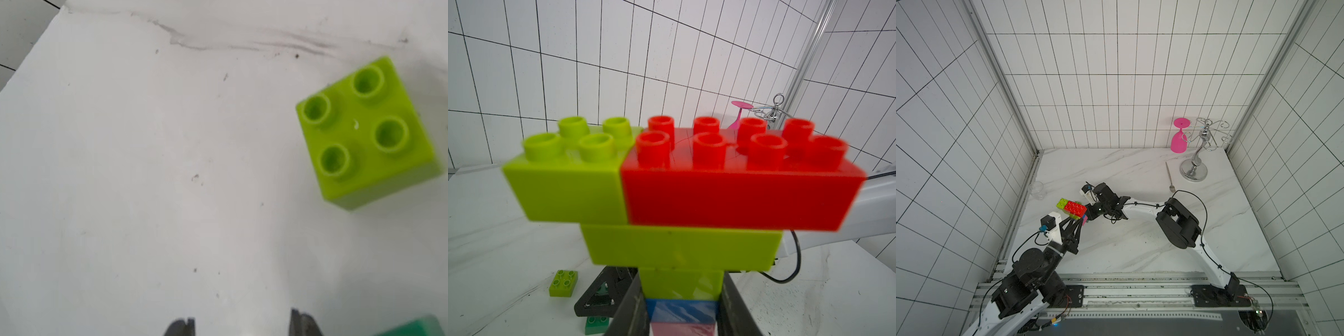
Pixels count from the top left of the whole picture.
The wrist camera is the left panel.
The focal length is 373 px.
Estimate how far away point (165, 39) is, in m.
0.208
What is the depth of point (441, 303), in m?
0.099
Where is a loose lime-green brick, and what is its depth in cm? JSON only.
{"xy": [368, 133], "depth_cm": 10.2}
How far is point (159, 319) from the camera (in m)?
0.152
